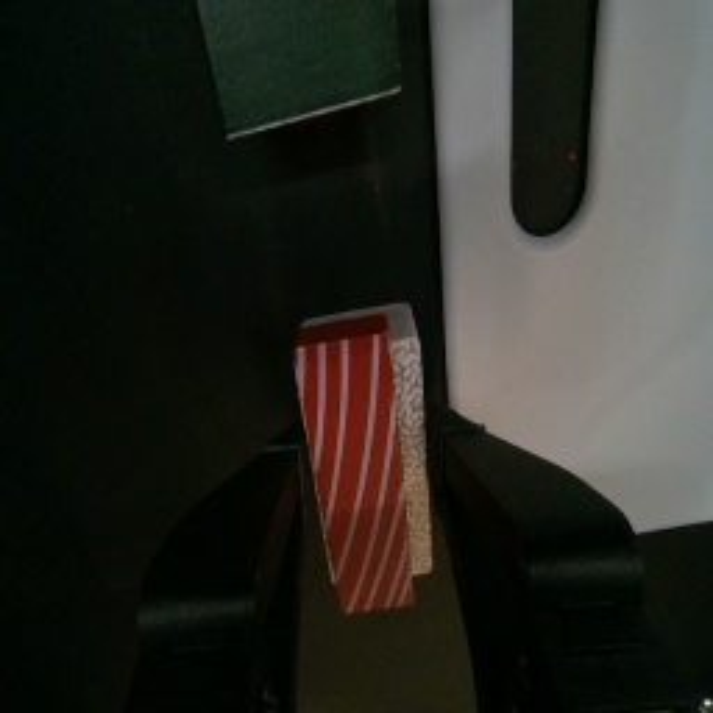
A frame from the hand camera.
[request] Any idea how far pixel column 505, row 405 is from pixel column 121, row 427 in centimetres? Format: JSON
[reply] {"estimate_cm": 12.9}
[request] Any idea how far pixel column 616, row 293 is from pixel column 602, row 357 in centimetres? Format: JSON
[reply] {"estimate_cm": 1.6}
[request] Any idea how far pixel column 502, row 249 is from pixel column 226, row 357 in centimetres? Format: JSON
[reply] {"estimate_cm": 8.6}
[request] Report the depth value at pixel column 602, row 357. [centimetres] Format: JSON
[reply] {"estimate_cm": 13.6}
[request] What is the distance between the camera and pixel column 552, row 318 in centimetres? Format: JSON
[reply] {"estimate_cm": 13.2}
